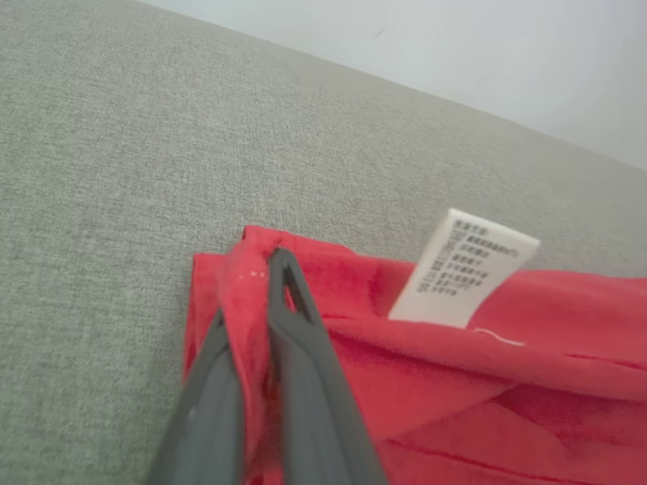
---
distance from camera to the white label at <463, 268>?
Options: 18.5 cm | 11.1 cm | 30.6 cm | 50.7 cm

11.1 cm

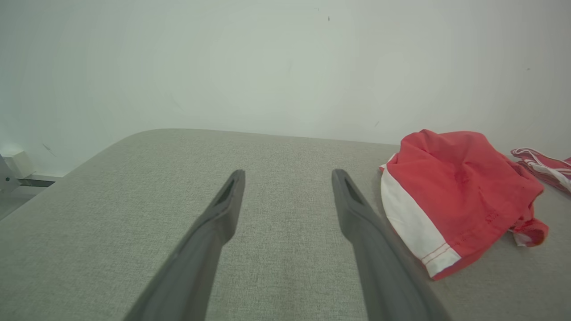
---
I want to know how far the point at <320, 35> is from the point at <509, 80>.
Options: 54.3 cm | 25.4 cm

54.3 cm

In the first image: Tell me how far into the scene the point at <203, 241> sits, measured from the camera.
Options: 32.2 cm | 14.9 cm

14.9 cm

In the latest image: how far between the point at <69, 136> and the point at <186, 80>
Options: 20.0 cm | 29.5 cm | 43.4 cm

43.4 cm

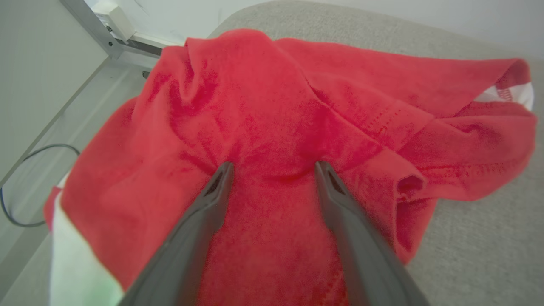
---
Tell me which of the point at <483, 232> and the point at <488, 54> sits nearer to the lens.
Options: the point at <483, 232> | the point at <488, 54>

the point at <483, 232>

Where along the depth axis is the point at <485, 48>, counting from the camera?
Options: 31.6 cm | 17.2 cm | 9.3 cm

17.2 cm

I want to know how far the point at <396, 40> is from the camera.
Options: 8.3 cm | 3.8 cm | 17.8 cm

17.8 cm

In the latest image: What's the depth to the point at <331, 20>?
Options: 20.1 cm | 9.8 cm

20.1 cm

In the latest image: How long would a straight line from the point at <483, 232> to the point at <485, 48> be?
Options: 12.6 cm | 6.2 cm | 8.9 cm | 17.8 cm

17.8 cm

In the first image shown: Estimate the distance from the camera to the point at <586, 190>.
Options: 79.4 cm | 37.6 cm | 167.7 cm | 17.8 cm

37.6 cm

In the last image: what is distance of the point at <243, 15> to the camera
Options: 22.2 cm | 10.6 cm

22.2 cm

